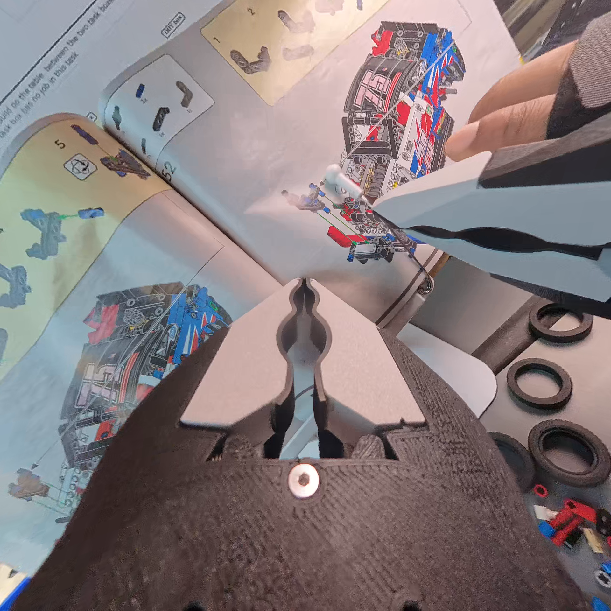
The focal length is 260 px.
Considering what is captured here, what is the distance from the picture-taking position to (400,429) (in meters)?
0.064

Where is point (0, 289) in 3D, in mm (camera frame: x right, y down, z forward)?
(-150, -8, 126)

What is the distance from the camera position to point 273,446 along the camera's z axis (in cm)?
16.3

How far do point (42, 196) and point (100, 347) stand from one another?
0.076m

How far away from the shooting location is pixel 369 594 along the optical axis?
0.124ft

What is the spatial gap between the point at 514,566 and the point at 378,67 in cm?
22.1

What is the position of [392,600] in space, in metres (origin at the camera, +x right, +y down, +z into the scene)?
(0.013, 0.043, 0.037)

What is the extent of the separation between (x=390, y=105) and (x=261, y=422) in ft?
0.626

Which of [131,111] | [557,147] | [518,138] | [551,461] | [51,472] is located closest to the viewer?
[557,147]

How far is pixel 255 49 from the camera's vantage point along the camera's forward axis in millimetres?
131

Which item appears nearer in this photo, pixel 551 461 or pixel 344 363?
pixel 344 363

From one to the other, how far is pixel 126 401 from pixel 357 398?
5.59 inches

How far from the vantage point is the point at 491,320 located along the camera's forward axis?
28.5 centimetres

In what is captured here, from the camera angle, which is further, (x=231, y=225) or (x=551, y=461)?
(x=551, y=461)

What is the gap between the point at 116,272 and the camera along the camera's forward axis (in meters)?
0.128

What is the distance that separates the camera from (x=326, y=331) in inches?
3.82

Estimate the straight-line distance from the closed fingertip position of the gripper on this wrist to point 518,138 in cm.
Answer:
10.7

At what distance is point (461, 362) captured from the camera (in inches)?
10.91

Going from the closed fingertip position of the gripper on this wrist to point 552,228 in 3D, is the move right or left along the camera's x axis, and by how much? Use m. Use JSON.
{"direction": "right", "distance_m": 0.079}

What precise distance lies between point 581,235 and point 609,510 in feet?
0.743

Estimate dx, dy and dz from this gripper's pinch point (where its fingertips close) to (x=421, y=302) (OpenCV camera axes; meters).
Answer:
(0.075, 0.013, 0.013)

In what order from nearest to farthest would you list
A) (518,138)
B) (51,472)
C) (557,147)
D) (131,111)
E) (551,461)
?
1. (557,147)
2. (518,138)
3. (131,111)
4. (51,472)
5. (551,461)

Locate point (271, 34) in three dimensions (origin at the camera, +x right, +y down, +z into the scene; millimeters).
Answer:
(-18, -143, 135)

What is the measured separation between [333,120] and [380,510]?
0.571ft

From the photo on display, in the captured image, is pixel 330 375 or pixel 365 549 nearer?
pixel 365 549

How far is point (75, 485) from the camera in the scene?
151 millimetres

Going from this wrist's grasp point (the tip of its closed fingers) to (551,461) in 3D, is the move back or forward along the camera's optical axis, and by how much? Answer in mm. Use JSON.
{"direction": "forward", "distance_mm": 49}
